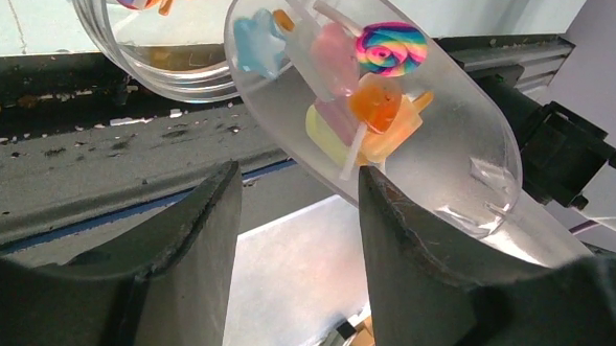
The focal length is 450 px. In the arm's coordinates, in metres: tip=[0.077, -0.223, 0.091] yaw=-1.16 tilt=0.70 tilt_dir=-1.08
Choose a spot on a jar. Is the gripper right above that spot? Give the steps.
Jar: pixel (161, 42)
Spot straight below the gripper: (168, 50)
Error right in the image: about -0.002 m
Error up in the image: about 0.004 m
Image right, in the arm's axes = (cos(yaw), sin(yaw)) = (cos(-1.16), sin(-1.16)) = (0.399, -0.917)
Image up, in the arm's axes = (-sin(yaw), cos(yaw)) = (0.917, 0.399)
Move = error right * image right + error up * image up = -0.002 * (0.399, -0.917) + 0.004 * (0.917, 0.399) = (0.003, 0.003) m
New position = tip + move = (0.077, -0.223) + (0.003, 0.003) = (0.080, -0.220) m
Distance to move = sqrt(0.003^2 + 0.003^2) = 0.004 m
Lined up (within 0.02 m)? 0.004 < 0.02, so yes
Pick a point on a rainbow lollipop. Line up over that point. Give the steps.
Rainbow lollipop: pixel (391, 42)
Spot straight below the gripper: (168, 50)
Error right in the image: about 0.050 m
Error up in the image: about 0.024 m
Image right, in the arm's axes = (cos(yaw), sin(yaw)) = (cos(-1.16), sin(-1.16)) = (0.399, -0.917)
Image up, in the arm's axes = (-sin(yaw), cos(yaw)) = (0.917, 0.399)
Move = error right * image right + error up * image up = 0.050 * (0.399, -0.917) + 0.024 * (0.917, 0.399) = (0.042, -0.036) m
New position = tip + move = (0.077, -0.223) + (0.042, -0.036) = (0.119, -0.259) m
Distance to move = sqrt(0.042^2 + (-0.036)^2) = 0.055 m
Lined up to begin with (within 0.02 m)? 0.055 >= 0.02, so no
